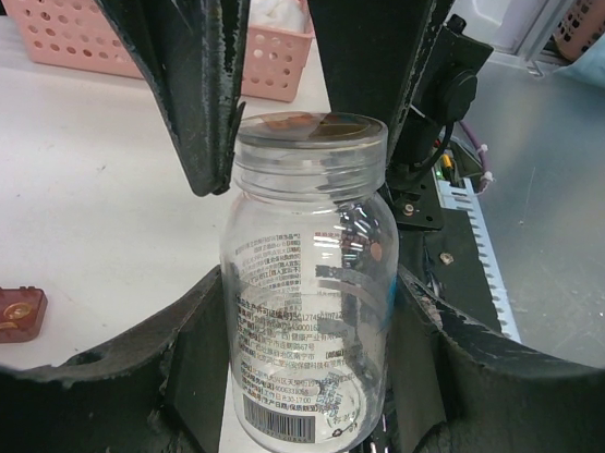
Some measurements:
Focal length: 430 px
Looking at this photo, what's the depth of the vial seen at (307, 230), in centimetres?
9.7 cm.
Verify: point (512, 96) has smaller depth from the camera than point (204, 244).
No.
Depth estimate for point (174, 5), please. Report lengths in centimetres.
8.3 cm.
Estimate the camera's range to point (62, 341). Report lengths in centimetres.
26.6 cm.
